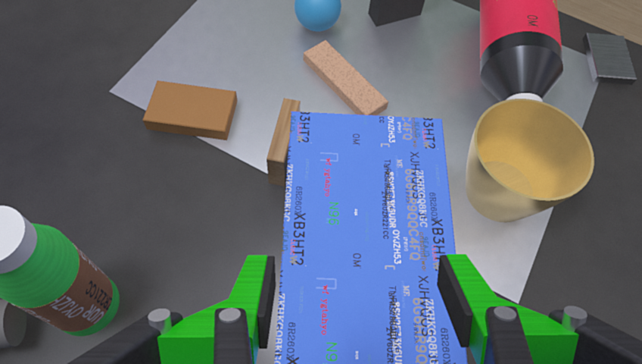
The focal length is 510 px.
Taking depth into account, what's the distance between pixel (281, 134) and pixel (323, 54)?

approx. 11.1 centimetres

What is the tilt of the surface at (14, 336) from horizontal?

approx. 90 degrees

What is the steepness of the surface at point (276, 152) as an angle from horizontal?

approx. 0 degrees

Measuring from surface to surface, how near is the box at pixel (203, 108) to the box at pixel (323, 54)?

approx. 7.2 centimetres

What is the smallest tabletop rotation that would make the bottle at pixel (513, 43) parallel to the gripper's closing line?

approx. 81 degrees

